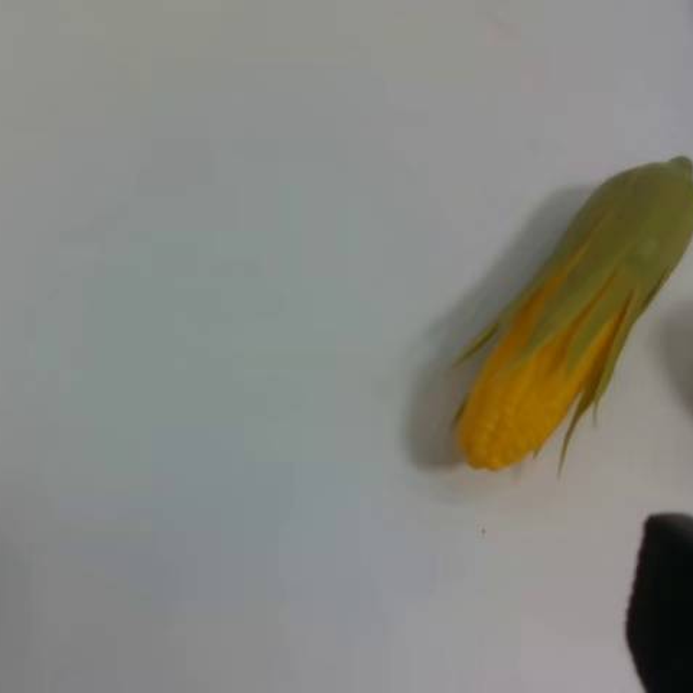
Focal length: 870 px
Operator: What about the corn cob, within 50 centimetres of the jaw tips? Write 1 for yes and 0 for no.
Robot: 1
